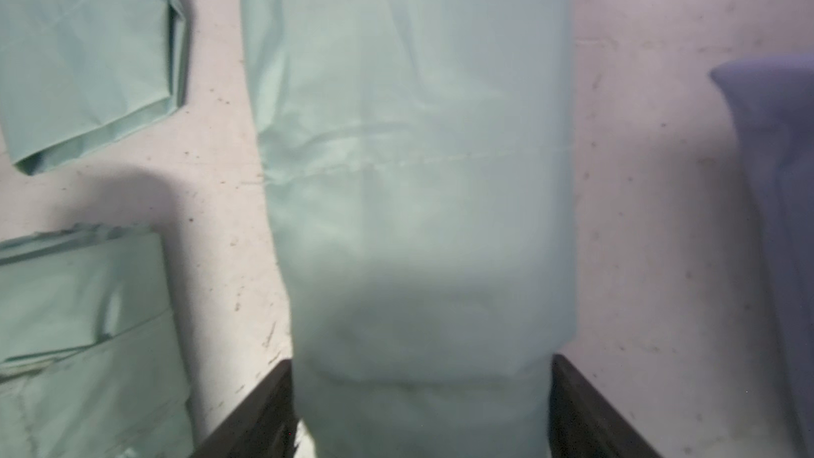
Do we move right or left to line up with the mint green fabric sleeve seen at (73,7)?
left

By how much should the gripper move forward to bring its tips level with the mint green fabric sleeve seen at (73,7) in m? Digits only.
0.071

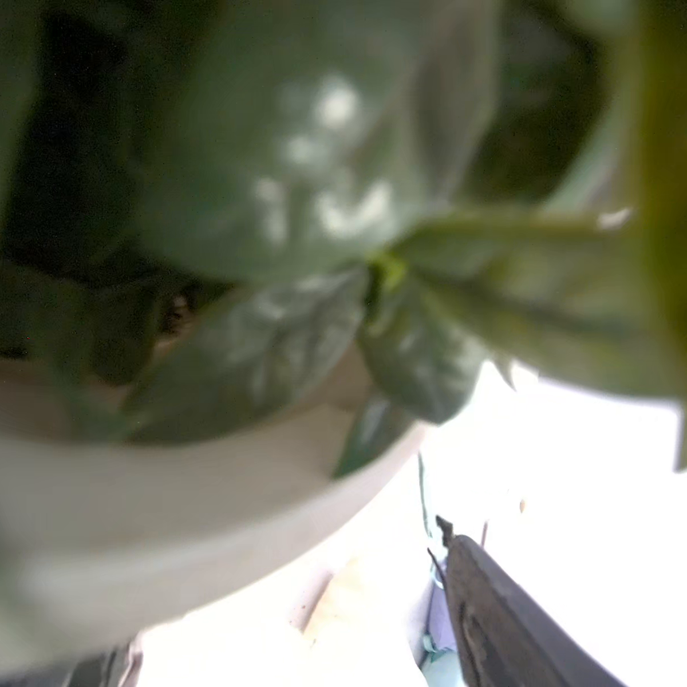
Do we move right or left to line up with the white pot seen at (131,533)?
left

